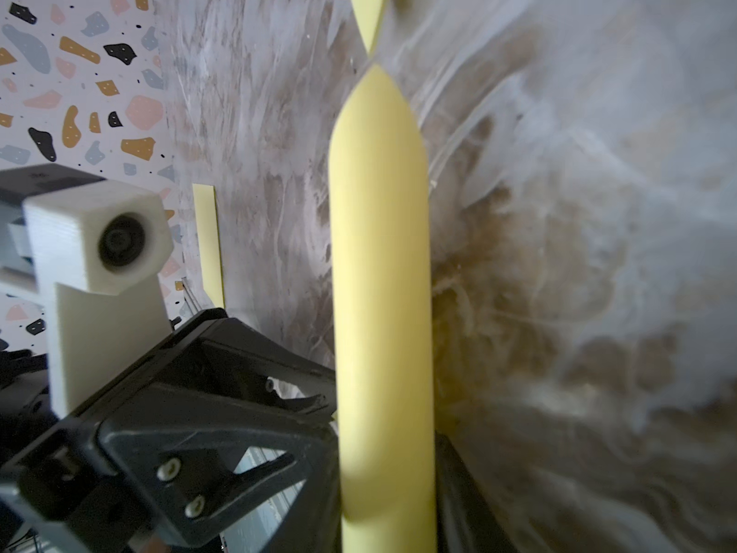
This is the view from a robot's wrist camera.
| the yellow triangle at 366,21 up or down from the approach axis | Up. |
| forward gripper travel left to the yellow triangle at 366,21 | 0.045 meters. |
